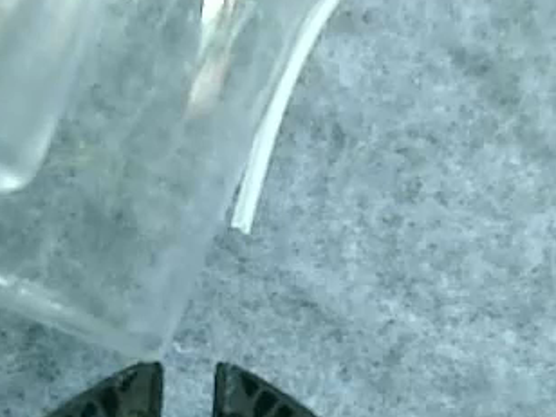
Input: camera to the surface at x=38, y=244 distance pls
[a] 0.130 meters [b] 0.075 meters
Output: a
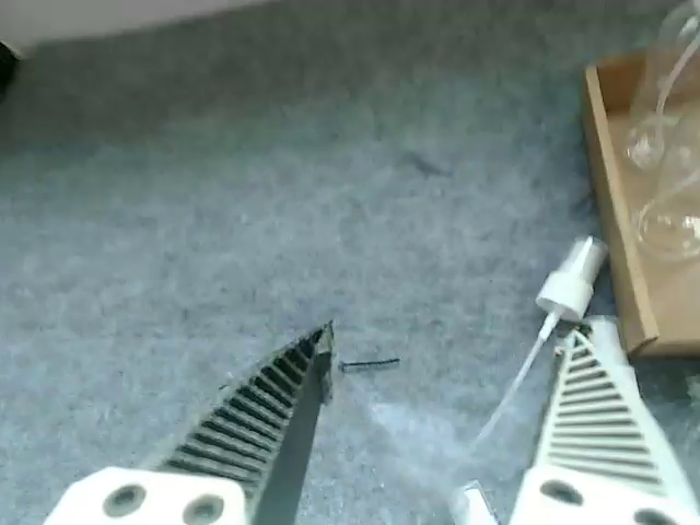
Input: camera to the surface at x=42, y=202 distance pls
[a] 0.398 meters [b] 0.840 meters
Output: a
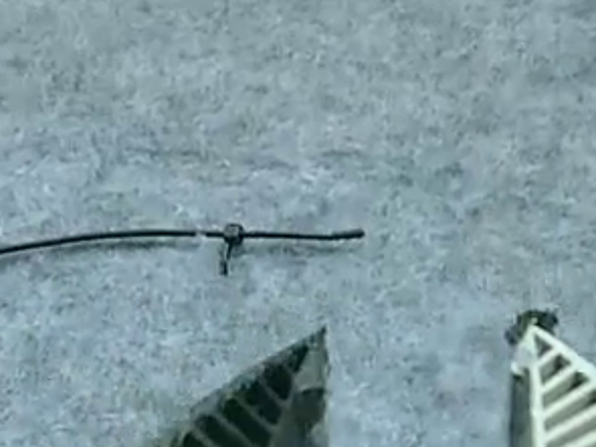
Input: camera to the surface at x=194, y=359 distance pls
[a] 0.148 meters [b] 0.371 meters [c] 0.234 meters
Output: c
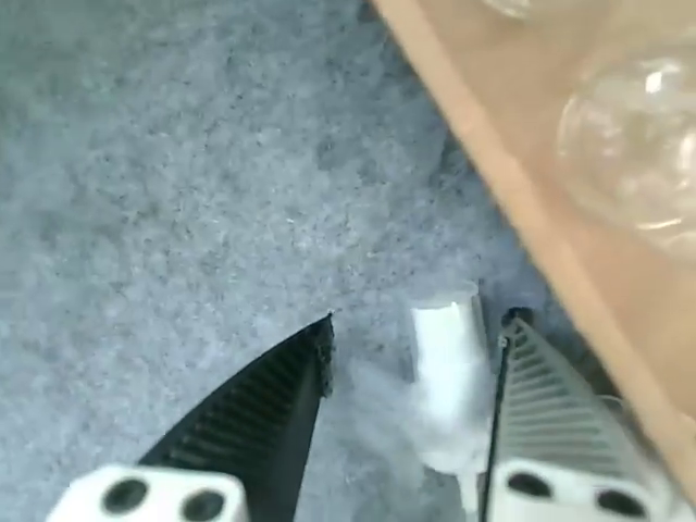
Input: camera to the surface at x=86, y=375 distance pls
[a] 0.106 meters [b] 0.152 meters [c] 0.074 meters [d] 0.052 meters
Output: b
